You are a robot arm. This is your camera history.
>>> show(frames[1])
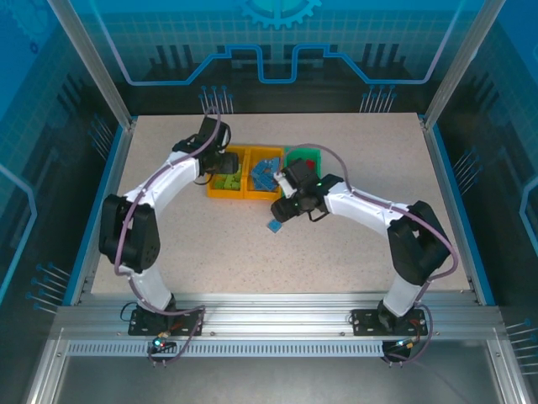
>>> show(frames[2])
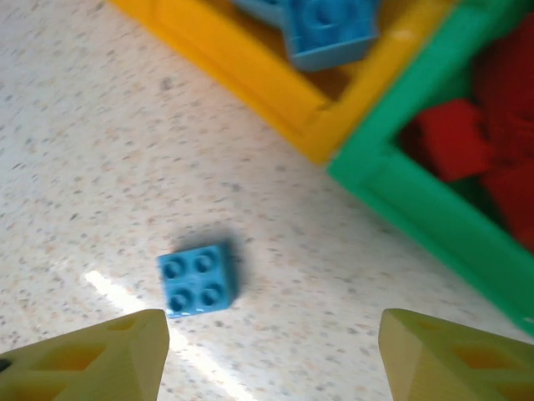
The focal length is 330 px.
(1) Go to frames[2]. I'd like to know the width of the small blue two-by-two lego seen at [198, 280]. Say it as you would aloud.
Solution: four centimetres
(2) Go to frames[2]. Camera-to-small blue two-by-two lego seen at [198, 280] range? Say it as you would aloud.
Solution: sixteen centimetres
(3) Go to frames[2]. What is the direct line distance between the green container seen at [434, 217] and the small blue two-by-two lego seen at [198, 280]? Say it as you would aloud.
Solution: eleven centimetres
